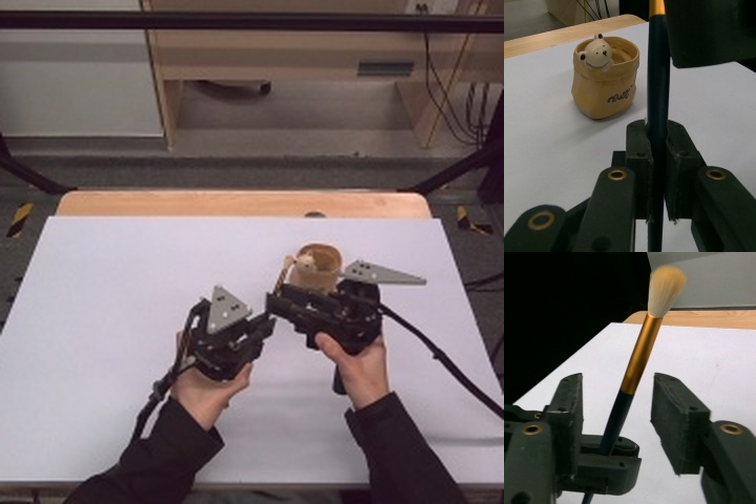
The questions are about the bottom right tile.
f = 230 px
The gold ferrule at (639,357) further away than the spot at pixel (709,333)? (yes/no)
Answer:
no
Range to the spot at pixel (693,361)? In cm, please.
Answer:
Around 39.4 centimeters.
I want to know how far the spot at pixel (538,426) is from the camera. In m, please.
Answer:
That's 0.069 meters.
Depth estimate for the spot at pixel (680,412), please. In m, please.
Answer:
That's 0.075 meters.
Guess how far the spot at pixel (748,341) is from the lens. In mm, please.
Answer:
The spot at pixel (748,341) sits about 384 millimeters away.
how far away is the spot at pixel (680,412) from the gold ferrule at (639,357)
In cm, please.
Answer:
That's roughly 3.1 centimeters.
